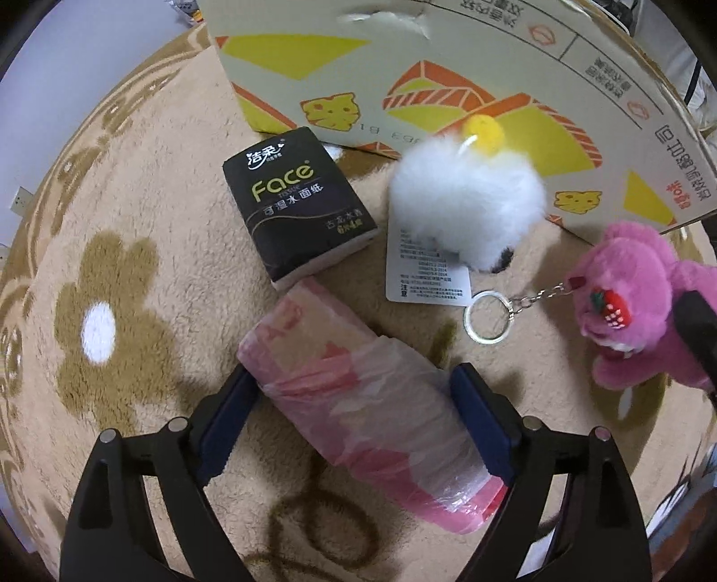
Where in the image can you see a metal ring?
[488,318]

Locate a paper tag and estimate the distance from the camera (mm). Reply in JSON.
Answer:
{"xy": [426, 268], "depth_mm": 120}

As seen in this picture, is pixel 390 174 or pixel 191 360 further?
pixel 390 174

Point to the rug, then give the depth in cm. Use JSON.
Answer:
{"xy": [134, 215], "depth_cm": 12.1}

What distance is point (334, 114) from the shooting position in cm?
10.4

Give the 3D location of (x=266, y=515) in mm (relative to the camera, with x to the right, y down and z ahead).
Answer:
(-42, 107, 95)

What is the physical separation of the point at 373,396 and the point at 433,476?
4.0 centimetres

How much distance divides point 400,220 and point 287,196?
1.75 inches

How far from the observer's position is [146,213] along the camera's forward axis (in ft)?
0.397

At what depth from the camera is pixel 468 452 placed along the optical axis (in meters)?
0.085

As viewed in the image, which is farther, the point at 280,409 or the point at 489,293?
the point at 489,293

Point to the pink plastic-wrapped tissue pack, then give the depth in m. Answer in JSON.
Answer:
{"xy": [358, 403], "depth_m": 0.091}

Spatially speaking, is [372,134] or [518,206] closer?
[518,206]

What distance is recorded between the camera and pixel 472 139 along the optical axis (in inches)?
3.12

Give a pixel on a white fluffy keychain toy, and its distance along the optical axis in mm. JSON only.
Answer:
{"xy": [466, 206], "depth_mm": 80}

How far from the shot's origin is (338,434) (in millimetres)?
90

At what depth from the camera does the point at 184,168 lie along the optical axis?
12.6 centimetres

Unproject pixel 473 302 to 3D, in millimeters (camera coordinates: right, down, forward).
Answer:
(54, 5, 119)

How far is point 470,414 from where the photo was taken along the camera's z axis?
85 mm

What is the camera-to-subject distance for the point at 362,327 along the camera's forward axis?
0.103 meters

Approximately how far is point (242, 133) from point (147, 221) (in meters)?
0.074

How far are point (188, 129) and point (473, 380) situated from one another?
8.17 inches
